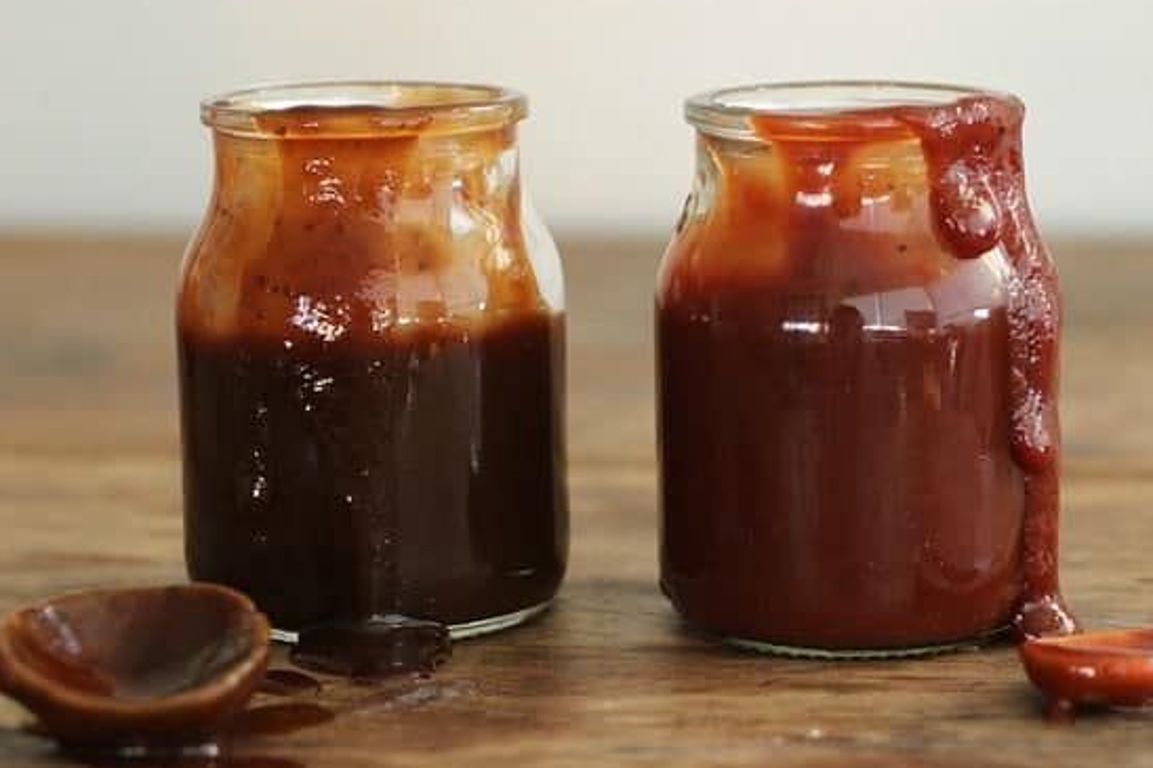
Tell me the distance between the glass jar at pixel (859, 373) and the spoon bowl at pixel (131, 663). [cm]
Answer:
About 11.7 centimeters apart.
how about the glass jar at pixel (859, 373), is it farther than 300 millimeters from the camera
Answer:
Yes.
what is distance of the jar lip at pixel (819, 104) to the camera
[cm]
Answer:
Roughly 54.6 centimeters.
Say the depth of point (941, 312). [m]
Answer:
Depth: 0.511 meters.
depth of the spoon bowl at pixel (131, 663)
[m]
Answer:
That's 0.502 meters.
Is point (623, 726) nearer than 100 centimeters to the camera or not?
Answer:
Yes.
